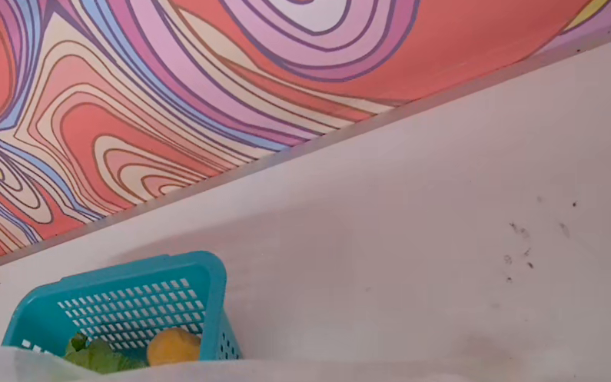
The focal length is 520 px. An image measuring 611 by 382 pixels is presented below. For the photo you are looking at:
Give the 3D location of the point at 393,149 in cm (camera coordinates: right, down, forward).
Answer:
(7.9, -3.5, 56.5)

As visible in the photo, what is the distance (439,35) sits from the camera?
22.41 inches

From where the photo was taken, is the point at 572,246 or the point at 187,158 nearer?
the point at 572,246

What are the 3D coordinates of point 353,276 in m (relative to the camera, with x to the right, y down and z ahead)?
(0.039, 0.074, 0.491)

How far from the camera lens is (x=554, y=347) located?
400 millimetres

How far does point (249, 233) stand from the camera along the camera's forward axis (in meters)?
0.573

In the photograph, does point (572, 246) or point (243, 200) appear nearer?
point (572, 246)

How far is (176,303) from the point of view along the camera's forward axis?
1.504 ft

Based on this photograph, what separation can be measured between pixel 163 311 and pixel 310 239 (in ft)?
0.531

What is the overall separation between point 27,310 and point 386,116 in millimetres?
436

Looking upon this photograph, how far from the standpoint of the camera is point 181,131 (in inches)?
24.96

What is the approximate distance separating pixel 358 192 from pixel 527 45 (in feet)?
0.650

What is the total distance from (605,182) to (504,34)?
17.6cm

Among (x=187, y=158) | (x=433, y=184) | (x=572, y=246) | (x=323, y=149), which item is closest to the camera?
(x=572, y=246)

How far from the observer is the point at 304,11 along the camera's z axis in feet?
1.783

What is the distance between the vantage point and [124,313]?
18.79 inches

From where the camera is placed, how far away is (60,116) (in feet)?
1.995

